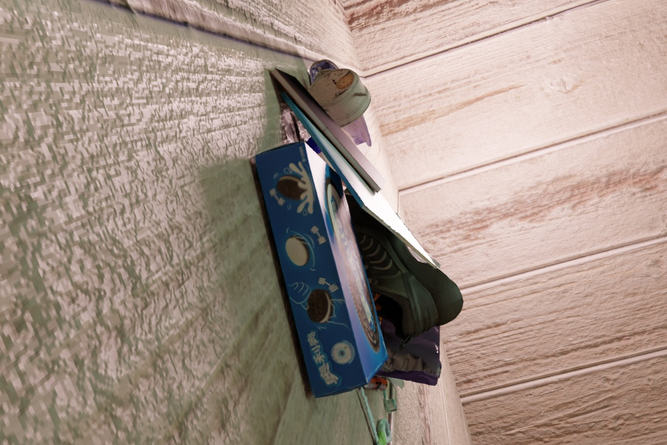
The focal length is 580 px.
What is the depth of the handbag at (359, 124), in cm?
111.3
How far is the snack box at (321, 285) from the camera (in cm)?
62.9
